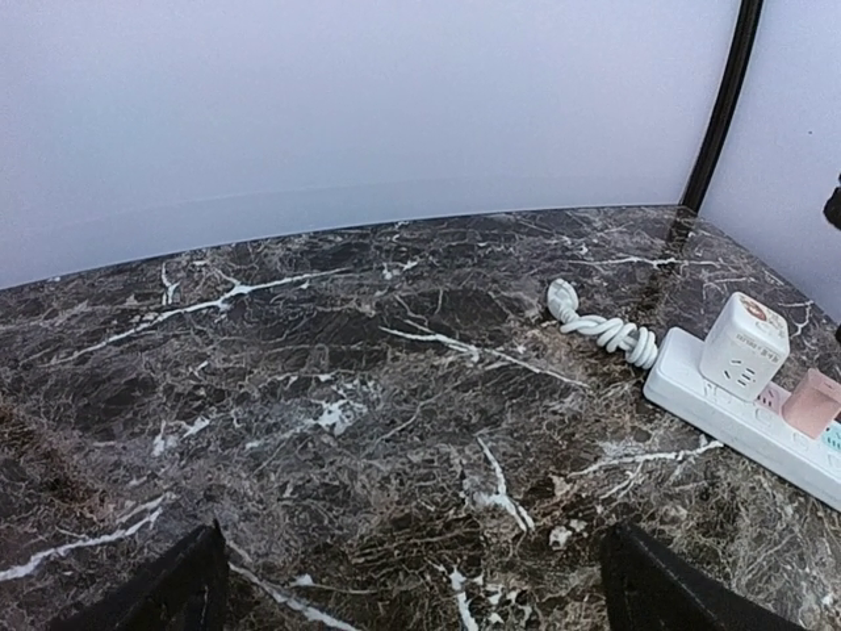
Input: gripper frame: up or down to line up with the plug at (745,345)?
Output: Down.
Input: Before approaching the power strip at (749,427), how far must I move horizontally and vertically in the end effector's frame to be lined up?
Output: 9.9 inches to the right and 3.8 inches down.
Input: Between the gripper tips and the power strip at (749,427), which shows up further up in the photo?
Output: The power strip at (749,427).
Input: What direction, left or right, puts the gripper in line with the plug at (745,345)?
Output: Right.
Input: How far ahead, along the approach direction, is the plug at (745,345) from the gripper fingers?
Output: About 6.8 inches.
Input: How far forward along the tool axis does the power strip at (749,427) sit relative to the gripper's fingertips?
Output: About 5.8 inches.
